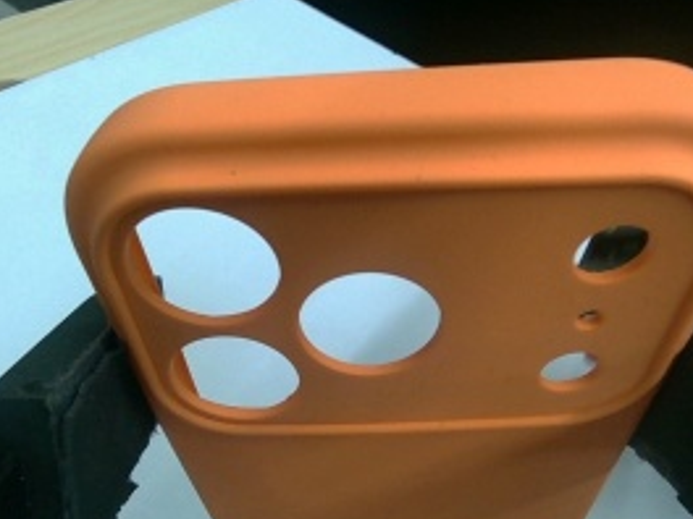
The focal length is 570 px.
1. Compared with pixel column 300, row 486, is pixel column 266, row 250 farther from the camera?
Yep
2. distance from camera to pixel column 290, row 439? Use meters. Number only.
0.084
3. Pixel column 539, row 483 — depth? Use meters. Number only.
0.093
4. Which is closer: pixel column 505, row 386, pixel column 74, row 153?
pixel column 505, row 386
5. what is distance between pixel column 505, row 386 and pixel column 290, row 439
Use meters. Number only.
0.032
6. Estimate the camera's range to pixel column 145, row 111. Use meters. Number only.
0.058
